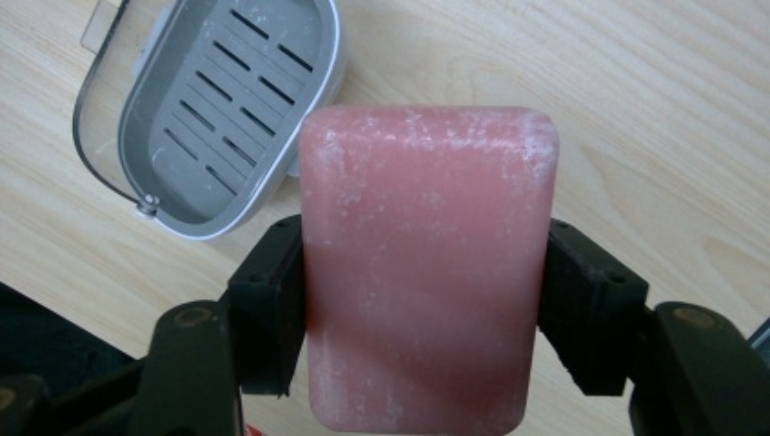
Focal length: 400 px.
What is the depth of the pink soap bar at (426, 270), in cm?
7.5
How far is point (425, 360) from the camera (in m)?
0.076
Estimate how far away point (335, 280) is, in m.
0.074
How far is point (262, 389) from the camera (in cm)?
7.3
